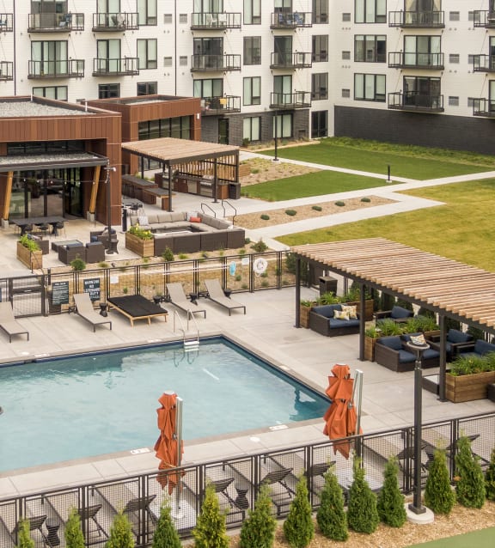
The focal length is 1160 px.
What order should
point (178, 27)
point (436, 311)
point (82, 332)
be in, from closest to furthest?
point (436, 311) → point (82, 332) → point (178, 27)

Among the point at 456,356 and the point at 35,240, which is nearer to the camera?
the point at 456,356

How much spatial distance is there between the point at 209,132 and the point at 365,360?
4058 cm

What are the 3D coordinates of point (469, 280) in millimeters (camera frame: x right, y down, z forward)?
(5922, 172, 30922)

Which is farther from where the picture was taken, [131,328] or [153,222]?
[153,222]

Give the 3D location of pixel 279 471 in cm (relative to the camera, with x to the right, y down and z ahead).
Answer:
(60, 368, 2155)

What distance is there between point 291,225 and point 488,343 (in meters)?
19.6

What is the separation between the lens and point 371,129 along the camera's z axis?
75250 millimetres

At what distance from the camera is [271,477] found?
21469 mm

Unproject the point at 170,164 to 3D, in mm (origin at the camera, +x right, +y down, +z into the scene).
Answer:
(-3330, -4744, 50219)

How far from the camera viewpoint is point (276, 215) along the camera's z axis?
5072 cm

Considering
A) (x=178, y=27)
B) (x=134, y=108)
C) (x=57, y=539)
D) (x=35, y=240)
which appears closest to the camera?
(x=57, y=539)

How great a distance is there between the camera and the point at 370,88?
75125mm

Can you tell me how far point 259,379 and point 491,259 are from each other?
54.1 feet

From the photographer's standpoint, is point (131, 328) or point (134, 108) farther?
point (134, 108)

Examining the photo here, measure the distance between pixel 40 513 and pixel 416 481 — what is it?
6.86 meters

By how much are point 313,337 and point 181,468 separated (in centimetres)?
1391

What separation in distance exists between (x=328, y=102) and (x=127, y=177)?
2591 centimetres

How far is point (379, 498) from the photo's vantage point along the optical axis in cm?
2138

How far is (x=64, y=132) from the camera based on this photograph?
155 ft

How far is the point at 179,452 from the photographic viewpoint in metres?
22.3

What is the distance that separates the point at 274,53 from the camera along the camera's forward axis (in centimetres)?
7406

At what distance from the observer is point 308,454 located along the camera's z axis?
2170 centimetres
